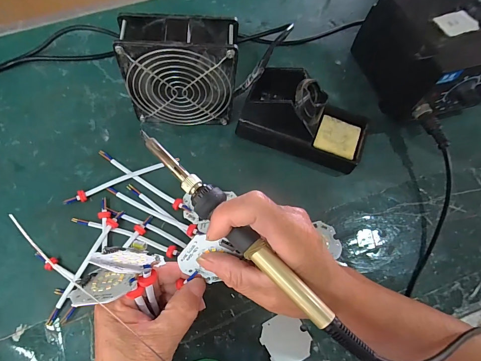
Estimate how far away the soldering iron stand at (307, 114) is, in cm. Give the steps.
Opposite edges: (247, 95), (365, 137)
Actual span ~ 14.8 cm
Span in pixels = sqrt((365 - 247)**2 + (137 - 95)**2) = 125 px
Focal length ~ 290 px
Distance from the camera = focal length * actual span / span in pixels = 290 * 14.8 / 125 = 34.3 cm
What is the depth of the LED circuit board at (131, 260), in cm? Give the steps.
Opposite edges: (89, 260), (165, 263)
Actual span ~ 5.3 cm
Span in pixels = sqrt((165 - 89)**2 + (263 - 260)**2) = 76 px
Distance from the camera = focal length * actual span / span in pixels = 290 * 5.3 / 76 = 20.2 cm
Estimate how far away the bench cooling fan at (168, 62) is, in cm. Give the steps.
Opposite edges: (114, 55), (237, 55)
Actual span ~ 13.9 cm
Span in pixels = 237 - 114 = 123 px
Distance from the camera = focal length * actual span / span in pixels = 290 * 13.9 / 123 = 32.8 cm
